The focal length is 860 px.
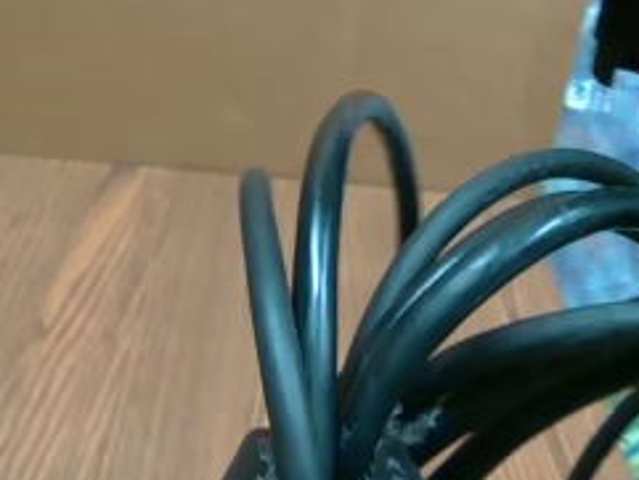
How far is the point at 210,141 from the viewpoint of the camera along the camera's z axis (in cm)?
85.0

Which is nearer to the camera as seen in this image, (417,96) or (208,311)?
(208,311)

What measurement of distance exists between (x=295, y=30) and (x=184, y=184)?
0.188 m

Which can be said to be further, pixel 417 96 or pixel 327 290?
pixel 417 96

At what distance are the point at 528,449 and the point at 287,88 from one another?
1.316 feet

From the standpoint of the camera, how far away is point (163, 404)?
60.7cm

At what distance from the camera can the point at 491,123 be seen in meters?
0.837

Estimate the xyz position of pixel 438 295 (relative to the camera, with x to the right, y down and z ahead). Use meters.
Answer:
(0.013, 0.006, 0.098)

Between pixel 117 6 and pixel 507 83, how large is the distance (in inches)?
14.61

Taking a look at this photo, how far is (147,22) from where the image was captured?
78.3cm

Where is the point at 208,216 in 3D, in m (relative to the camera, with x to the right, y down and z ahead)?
(-0.103, -0.023, 0.807)

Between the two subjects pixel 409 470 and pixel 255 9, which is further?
pixel 255 9

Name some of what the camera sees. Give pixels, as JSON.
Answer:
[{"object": "cables", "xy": [552, 277]}]

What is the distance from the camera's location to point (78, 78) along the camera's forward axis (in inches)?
32.05

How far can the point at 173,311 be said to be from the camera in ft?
2.260

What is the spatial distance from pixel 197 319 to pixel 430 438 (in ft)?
1.940

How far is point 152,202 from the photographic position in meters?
0.815

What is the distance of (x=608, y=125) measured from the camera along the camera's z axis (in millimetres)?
857
